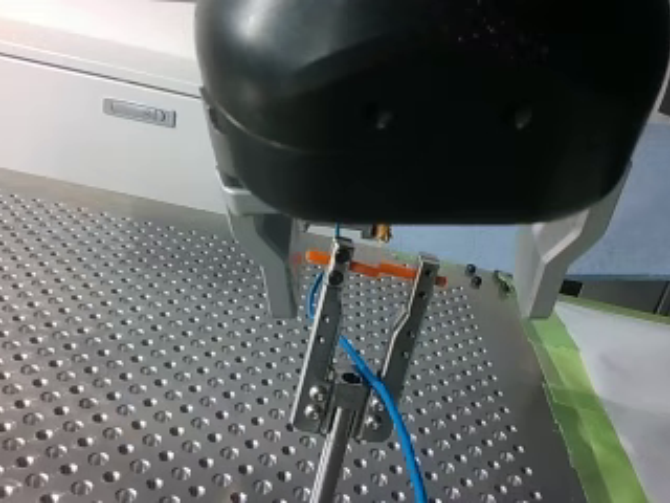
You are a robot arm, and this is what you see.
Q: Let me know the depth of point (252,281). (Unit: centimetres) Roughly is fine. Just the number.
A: 53
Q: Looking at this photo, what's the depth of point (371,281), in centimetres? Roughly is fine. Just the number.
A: 58
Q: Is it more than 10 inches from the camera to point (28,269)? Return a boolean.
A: True
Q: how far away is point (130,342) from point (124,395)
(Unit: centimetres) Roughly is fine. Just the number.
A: 6
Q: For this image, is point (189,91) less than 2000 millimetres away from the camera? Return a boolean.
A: True
